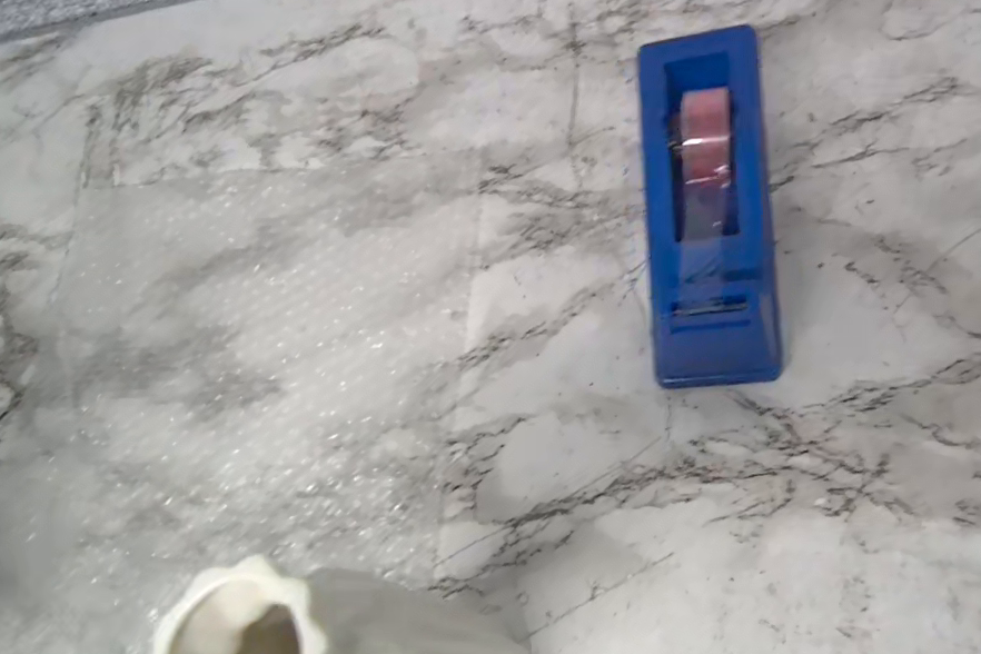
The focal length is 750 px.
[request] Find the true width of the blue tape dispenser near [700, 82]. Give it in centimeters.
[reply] 5.6 cm
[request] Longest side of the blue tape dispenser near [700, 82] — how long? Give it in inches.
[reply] 6.4 in
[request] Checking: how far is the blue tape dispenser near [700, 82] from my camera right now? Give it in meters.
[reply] 0.375 m
